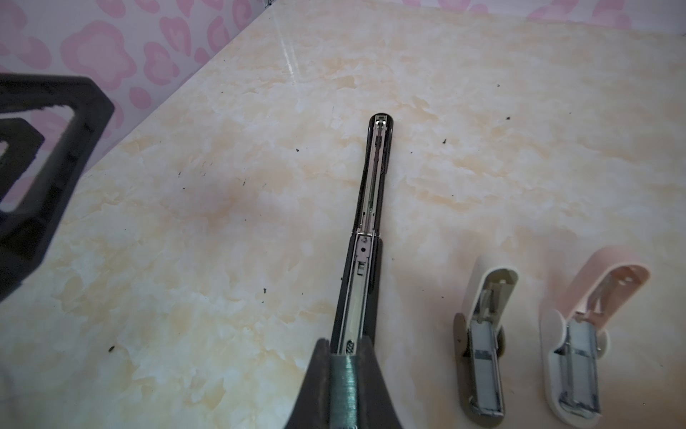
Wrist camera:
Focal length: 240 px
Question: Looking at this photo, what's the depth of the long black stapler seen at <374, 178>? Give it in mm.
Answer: 247 mm.

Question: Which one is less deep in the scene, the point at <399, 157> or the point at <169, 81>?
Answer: The point at <399, 157>.

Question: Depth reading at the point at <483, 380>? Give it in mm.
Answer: 162 mm.

